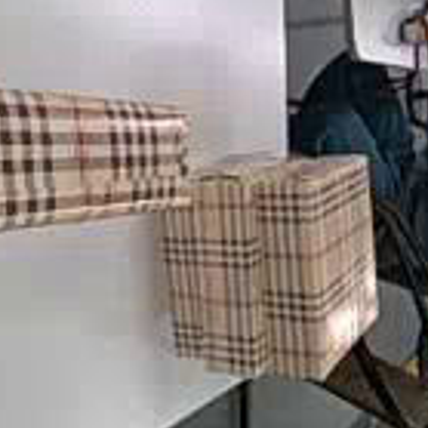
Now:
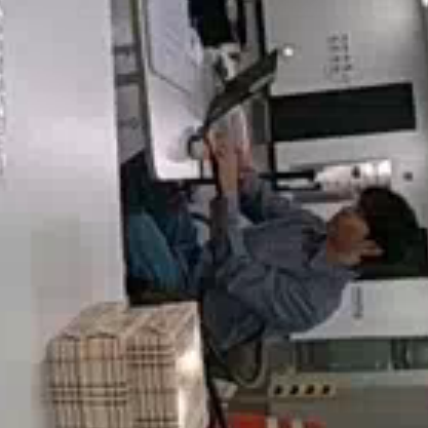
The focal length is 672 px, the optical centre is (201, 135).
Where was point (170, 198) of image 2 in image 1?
[380, 90]
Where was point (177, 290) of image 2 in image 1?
[386, 198]
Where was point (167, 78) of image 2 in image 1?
out of view
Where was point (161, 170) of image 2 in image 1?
[364, 50]
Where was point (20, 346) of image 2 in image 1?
hidden
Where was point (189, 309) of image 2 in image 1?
[353, 163]
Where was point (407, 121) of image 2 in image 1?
out of view
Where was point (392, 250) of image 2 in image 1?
out of view
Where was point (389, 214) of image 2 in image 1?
out of view
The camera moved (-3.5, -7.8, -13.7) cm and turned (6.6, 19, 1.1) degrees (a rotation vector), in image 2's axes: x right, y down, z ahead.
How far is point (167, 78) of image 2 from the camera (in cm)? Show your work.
Match in image 1: out of view, so can't triangulate
Depth ≈ 135.8 cm
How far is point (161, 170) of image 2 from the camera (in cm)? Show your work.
Match in image 1: (364, 50)
Lens distortion: small
With the camera's turn undone = (364, 50) rotated by (-6.6, -19, -1.1) degrees = (136, 129)
Parallax in y = 129 − 170 = -41 px
Pixels from centre = 129 − 135 = -6 px
Depth = (focal length × move down − pixels from centre × move ahead) / parallax = (672 × (-7.8) − (-6) × (-13.7)) / (-41) = (-5241.6 − 82.2) / (-41) = -5323.8 / (-41) = 129.8 cm
